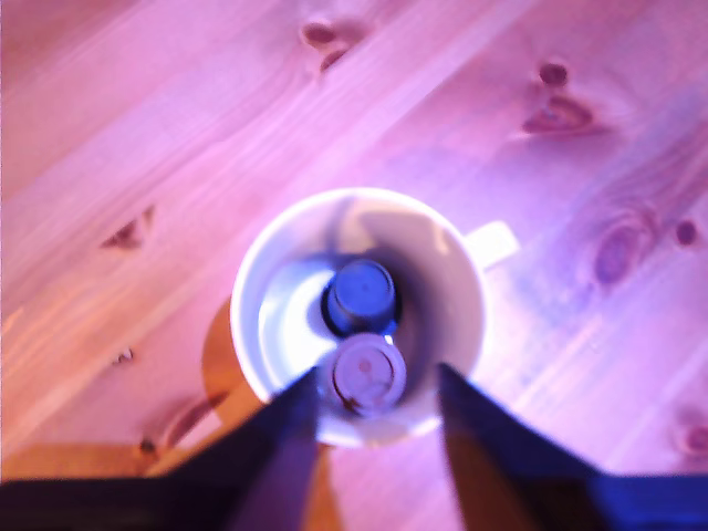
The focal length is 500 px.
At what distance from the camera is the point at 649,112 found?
277 millimetres

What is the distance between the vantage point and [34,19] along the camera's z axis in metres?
0.261

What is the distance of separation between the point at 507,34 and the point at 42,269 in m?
0.269

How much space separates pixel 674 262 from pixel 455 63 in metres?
0.155

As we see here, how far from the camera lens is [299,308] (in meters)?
0.228

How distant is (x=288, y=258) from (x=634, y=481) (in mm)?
152

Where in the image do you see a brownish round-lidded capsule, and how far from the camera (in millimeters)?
(367,374), 189 millimeters

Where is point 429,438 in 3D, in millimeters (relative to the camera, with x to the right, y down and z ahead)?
(33, 77, 229)

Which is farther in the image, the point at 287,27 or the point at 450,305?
the point at 287,27

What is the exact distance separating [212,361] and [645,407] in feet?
0.674

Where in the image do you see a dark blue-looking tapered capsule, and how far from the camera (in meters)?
(361,297), 0.194 meters

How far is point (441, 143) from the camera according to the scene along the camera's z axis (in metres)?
0.263

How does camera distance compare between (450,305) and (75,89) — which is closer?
(450,305)

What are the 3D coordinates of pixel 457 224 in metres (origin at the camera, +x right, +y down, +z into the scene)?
(0.051, -0.023, 0.253)

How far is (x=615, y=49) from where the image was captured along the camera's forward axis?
28.4cm

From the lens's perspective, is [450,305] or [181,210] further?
[181,210]

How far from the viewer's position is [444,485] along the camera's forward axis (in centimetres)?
22.5

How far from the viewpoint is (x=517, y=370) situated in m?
0.239

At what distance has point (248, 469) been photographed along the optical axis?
0.261ft
